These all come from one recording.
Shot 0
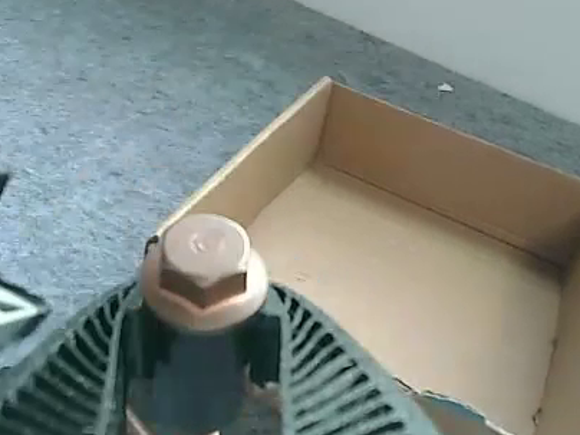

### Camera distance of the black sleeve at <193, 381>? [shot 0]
0.114 m

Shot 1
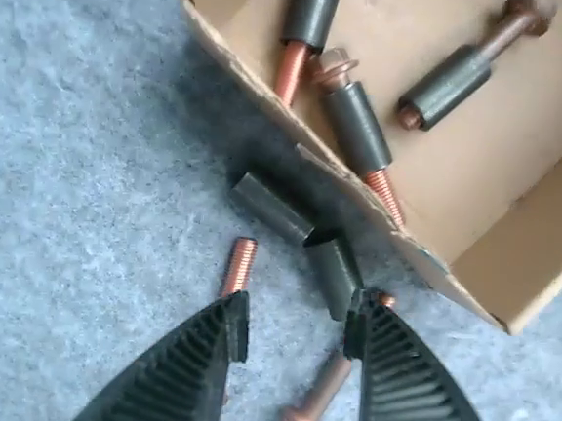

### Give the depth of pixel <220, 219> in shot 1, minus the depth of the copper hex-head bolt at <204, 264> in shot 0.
0.078 m

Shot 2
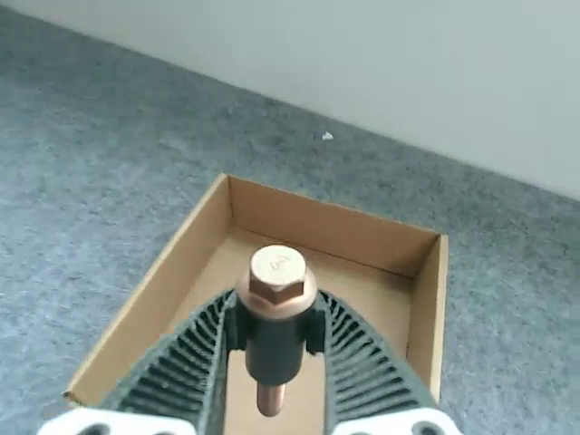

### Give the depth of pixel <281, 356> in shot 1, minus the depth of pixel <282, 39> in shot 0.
-0.278 m

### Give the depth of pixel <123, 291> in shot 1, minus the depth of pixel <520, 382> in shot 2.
-0.065 m

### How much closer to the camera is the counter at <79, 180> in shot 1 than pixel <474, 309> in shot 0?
0.126 m

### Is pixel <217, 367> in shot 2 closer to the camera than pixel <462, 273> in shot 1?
Yep

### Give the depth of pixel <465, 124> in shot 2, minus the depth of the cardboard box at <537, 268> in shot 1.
0.198 m

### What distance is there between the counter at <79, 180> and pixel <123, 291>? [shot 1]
0.047 m

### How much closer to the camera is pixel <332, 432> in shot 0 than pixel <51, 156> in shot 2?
0.255 m

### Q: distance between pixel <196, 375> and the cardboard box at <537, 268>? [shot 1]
0.128 m

